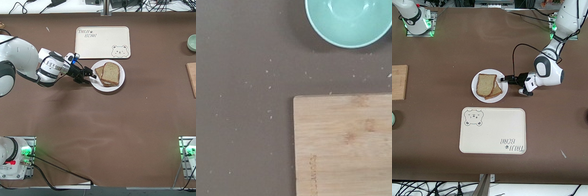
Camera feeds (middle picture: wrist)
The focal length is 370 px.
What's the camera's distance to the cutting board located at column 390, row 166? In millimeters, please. 543 mm
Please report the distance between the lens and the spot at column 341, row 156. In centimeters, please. 54.2 cm
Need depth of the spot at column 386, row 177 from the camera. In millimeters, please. 546 mm
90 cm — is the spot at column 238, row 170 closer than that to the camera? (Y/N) Y
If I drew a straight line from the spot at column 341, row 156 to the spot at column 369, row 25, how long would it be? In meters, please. 0.193 m
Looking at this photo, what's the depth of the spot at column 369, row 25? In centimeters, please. 49.5 cm
